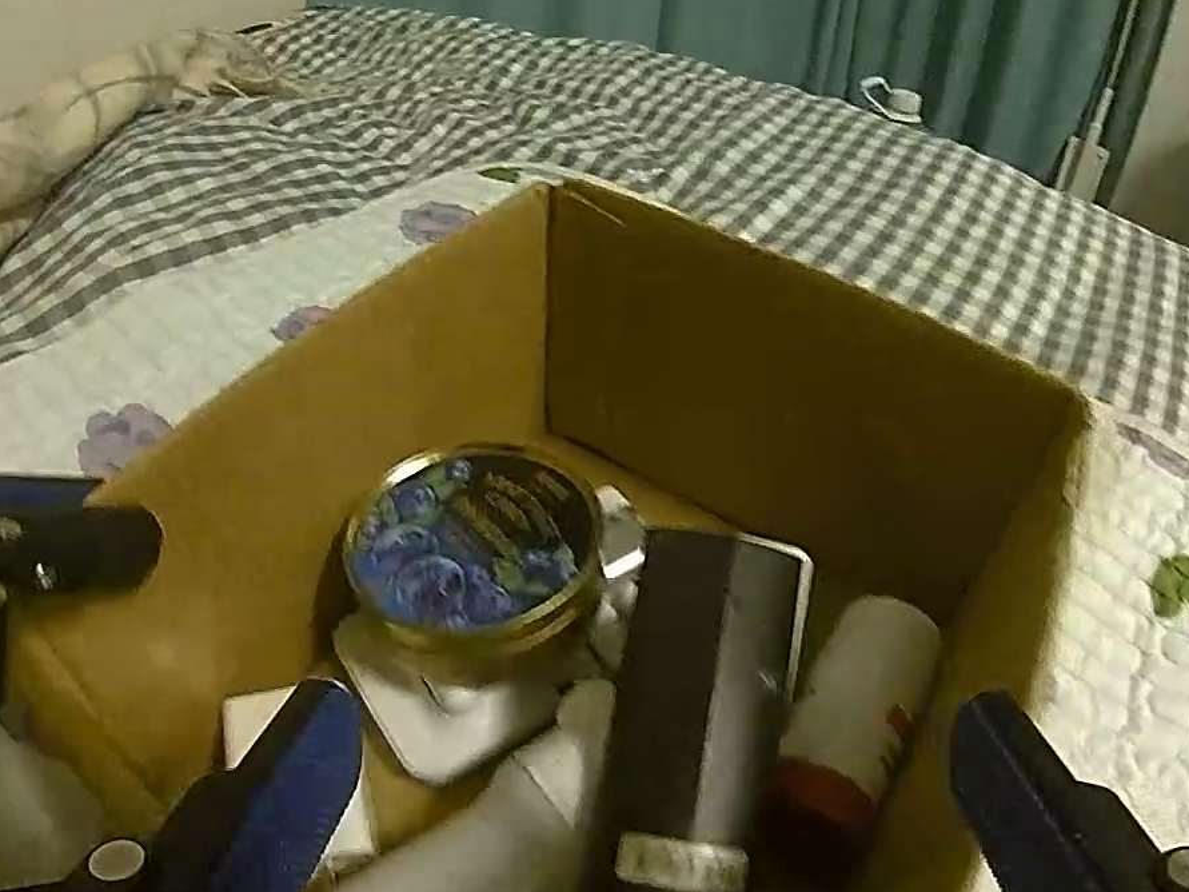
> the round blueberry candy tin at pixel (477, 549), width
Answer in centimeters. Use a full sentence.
The physical width of the round blueberry candy tin at pixel (477, 549) comes out to 7.3 centimeters.
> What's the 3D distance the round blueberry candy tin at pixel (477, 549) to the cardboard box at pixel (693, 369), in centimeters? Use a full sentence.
Between the round blueberry candy tin at pixel (477, 549) and the cardboard box at pixel (693, 369), the distance is 9.8 centimeters.
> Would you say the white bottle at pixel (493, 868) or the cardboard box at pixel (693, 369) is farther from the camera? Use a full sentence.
Of the white bottle at pixel (493, 868) and the cardboard box at pixel (693, 369), the one sitting further away is the cardboard box.
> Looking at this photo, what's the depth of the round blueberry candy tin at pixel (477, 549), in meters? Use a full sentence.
The round blueberry candy tin at pixel (477, 549) lies at roughly 0.226 meters from the camera.
